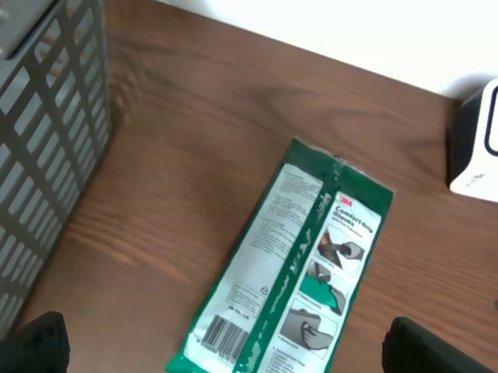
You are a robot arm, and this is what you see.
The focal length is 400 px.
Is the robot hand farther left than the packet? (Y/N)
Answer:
Y
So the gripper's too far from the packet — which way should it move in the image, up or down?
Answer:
down
